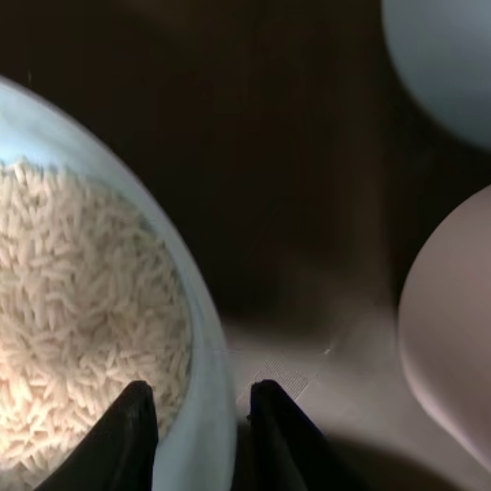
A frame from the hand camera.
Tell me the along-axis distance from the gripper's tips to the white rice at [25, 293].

2.5 centimetres.

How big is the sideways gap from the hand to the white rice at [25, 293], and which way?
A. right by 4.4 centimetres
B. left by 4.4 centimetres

B. left by 4.4 centimetres

